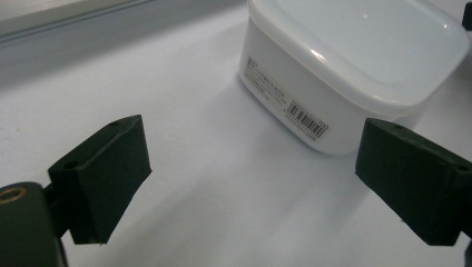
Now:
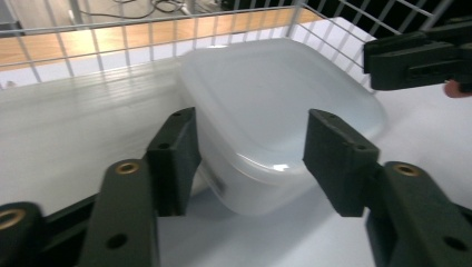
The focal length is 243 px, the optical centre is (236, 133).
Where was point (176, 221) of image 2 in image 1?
[101, 27]
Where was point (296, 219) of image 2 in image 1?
[212, 30]
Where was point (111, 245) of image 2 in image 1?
on the gripper
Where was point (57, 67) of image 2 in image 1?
out of view
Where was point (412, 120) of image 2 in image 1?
out of view
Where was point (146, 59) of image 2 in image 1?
out of view
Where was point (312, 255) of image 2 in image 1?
[223, 49]
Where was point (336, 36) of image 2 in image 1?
out of view
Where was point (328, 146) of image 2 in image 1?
on the gripper
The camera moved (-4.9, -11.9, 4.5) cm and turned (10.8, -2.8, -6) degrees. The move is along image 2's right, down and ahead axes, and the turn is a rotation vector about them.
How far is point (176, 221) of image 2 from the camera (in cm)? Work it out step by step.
In image 1: (101, 27)
Lens distortion: small
With the camera's turn undone = (101, 27) rotated by (-10.8, 2.8, 6) degrees = (133, 68)
Shift in y = 68 − 221 = -153 px
Pixels from centre = 68 − 133 = -65 px
Depth = (focal length × move down − pixels from centre × move ahead) ÷ shift = (243 × (-11.9) − (-65) × 4.5) ÷ (-153) = (-2891.7 − (-292.5)) ÷ (-153) = -2599.2 ÷ (-153) = 17.0 cm
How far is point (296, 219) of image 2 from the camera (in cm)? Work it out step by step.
In image 1: (212, 30)
Lens distortion: small
With the camera's turn undone = (212, 30) rotated by (-10.8, 2.8, 6) degrees = (233, 80)
Shift in y = 80 − 219 = -139 px
Pixels from centre = 80 − 133 = -53 px
Depth = (focal length × move down − pixels from centre × move ahead) ÷ shift = (243 × (-11.9) − (-53) × 4.5) ÷ (-139) = (-2891.7 − (-238.5)) ÷ (-139) = -2653.2 ÷ (-139) = 19.1 cm
